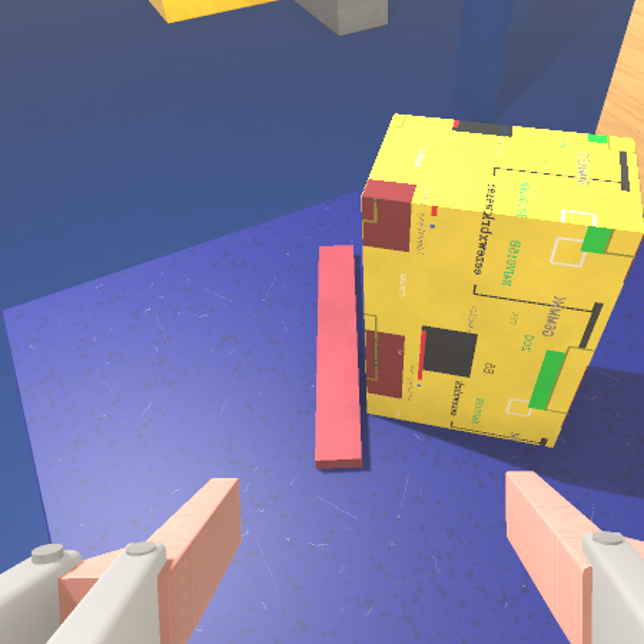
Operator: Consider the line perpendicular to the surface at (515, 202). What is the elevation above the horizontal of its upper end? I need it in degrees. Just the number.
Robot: 90
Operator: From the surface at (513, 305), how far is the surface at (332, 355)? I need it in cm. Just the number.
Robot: 19.0
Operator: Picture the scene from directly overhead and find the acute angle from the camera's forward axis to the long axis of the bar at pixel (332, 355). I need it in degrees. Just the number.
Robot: 5
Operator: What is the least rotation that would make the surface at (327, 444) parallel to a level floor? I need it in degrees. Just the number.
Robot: 0
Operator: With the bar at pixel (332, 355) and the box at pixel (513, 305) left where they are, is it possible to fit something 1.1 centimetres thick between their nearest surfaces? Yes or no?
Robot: no
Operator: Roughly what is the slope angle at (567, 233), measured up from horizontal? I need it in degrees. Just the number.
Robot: 90
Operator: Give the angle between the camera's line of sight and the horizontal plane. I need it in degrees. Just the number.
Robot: 47
